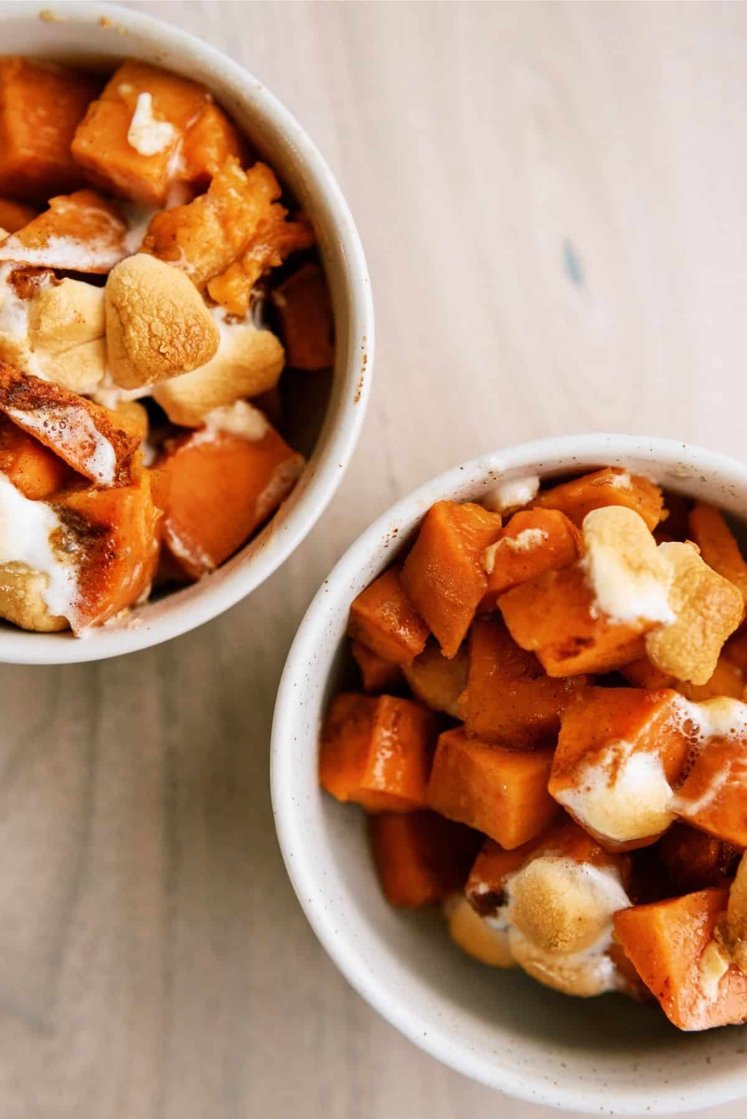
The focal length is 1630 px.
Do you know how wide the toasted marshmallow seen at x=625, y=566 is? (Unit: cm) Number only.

1

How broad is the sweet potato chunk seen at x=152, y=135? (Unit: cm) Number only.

2

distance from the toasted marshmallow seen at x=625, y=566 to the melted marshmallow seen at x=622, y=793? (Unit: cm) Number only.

3

